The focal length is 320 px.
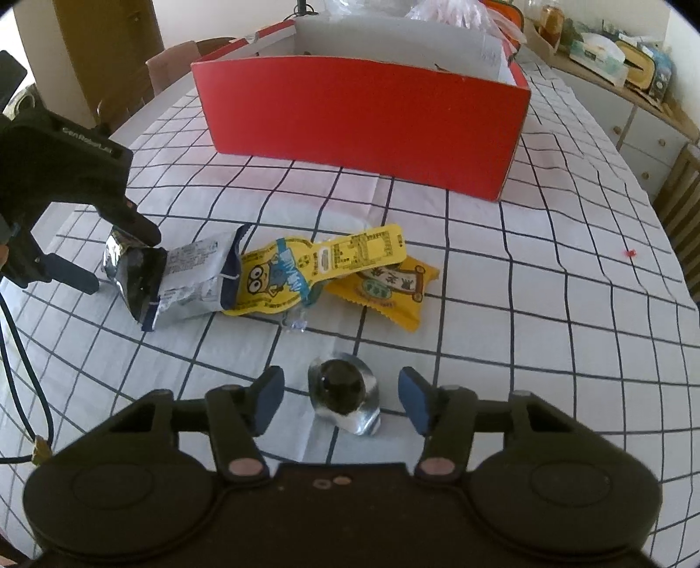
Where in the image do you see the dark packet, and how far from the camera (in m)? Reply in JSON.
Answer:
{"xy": [136, 280], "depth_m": 0.184}

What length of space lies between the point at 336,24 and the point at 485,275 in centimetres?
35.7

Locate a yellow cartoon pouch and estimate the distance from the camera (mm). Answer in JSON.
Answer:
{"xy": [306, 267], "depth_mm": 179}

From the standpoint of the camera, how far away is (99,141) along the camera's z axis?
11.9 centimetres

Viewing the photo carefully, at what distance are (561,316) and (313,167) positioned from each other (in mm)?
231

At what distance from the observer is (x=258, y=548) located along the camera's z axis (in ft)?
0.120

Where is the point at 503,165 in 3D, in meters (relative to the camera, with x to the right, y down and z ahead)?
(0.118, -0.098, 0.207)

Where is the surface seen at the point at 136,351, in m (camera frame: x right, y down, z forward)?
(-0.135, 0.036, 0.181)

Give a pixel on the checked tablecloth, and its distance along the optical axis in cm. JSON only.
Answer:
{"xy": [525, 284], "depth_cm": 19.7}

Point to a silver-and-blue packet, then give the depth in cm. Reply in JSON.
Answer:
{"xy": [188, 275], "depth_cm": 18.4}

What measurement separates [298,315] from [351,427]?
0.070 metres

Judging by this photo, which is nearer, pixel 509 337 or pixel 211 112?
pixel 509 337

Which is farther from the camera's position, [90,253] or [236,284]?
[90,253]

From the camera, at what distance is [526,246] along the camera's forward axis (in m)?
0.215

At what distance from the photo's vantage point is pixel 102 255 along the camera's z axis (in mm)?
229

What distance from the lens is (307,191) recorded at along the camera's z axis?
0.251 meters

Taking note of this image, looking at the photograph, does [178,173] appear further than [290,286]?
Yes

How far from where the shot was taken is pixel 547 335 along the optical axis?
0.176 m

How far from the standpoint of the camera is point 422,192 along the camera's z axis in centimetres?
24.8

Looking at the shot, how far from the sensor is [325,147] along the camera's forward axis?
0.831ft

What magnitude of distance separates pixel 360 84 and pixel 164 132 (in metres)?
0.301

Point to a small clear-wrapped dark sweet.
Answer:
(344, 396)

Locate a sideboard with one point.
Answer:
[636, 137]
